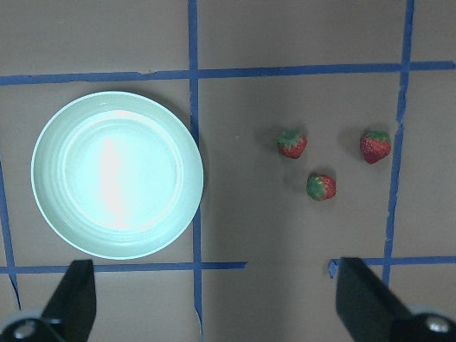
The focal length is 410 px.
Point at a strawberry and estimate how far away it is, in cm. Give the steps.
Position in the image: (374, 143)
Endpoints: (369, 132), (382, 158)
Apparent span = √((382 - 369)² + (158 - 132)²) = 29 px
Physical span ≈ 3.2 cm
Depth = focal length × physical span / apparent span = 410 × 3.2 / 29 = 45.2 cm
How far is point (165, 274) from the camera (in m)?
0.513
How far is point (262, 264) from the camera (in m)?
0.509
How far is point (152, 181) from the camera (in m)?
0.478
